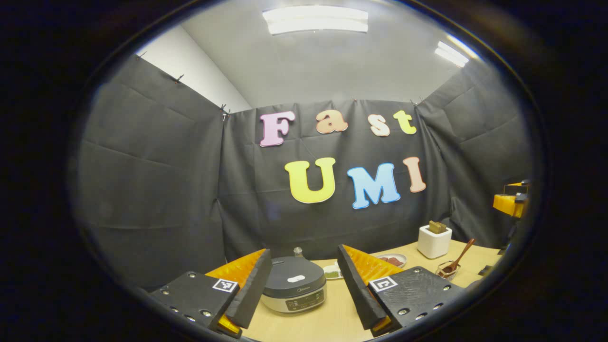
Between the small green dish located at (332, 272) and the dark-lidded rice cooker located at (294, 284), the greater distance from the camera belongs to the small green dish.
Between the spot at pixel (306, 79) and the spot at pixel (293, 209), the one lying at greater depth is the spot at pixel (306, 79).
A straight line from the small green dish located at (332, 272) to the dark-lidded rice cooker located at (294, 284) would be 42 centimeters long.
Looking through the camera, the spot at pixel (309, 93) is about 259 centimeters away.
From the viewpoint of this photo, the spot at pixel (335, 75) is 208 centimeters away.
